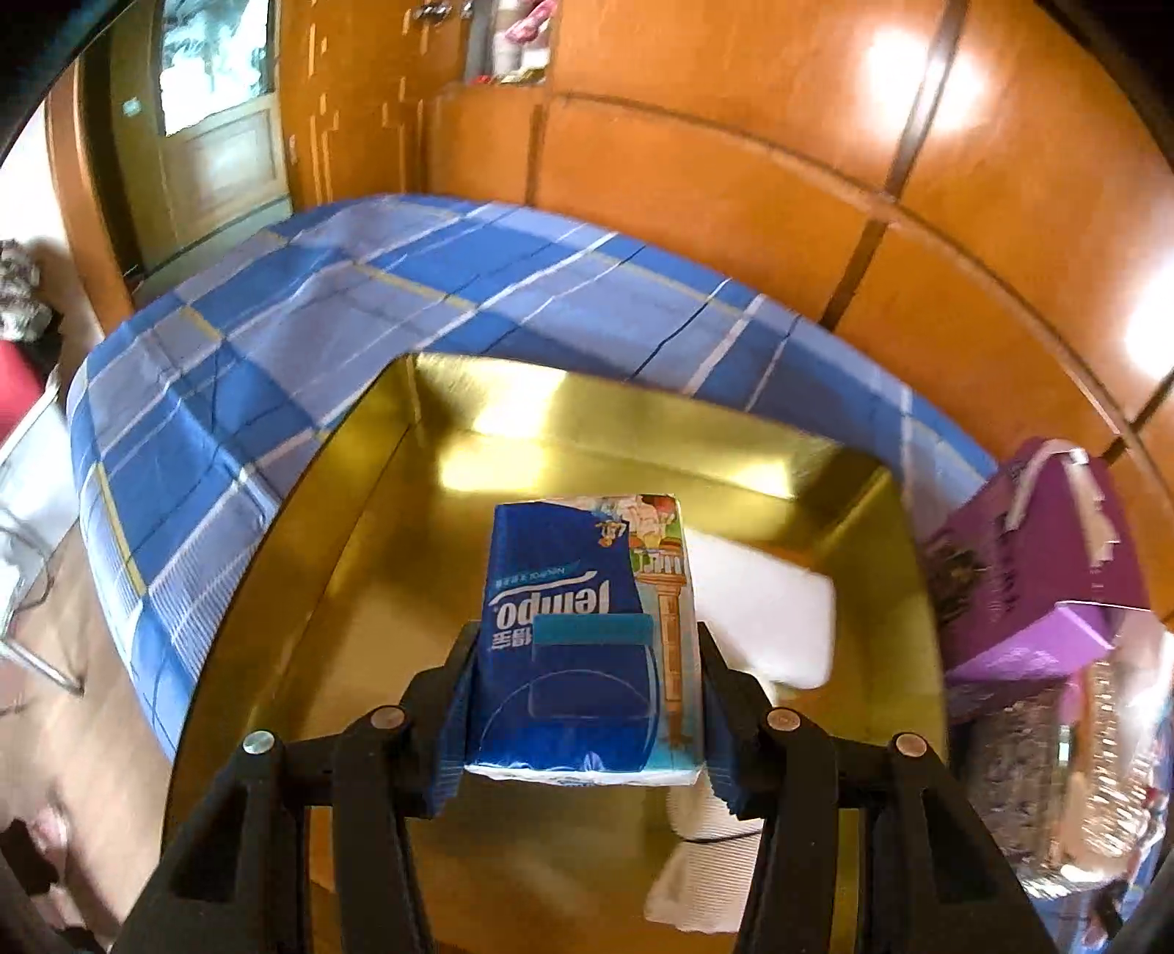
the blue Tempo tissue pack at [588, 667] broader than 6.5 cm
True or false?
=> false
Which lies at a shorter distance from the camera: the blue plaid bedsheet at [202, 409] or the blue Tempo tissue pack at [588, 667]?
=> the blue Tempo tissue pack
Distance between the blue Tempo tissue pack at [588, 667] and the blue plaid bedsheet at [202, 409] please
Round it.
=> 33 cm
